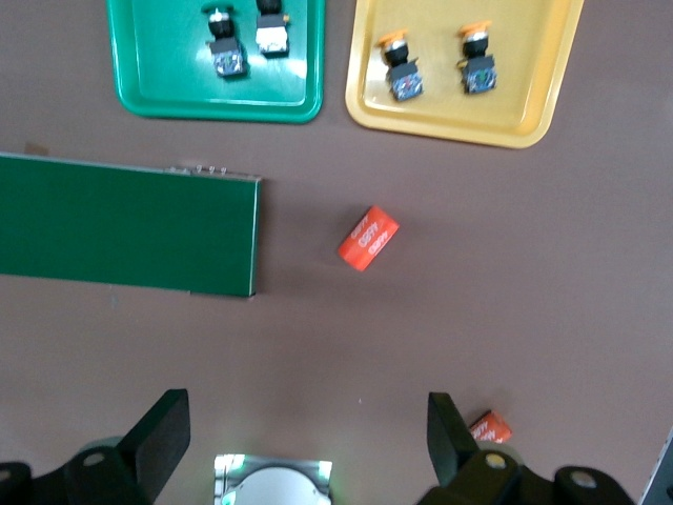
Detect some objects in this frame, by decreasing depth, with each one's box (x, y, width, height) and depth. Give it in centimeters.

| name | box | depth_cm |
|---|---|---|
| orange push button switch | [339, 206, 61, 65] | 54.3 |
| yellow tray | [346, 0, 237, 148] | 51.0 |
| green tray | [107, 0, 218, 123] | 50.7 |

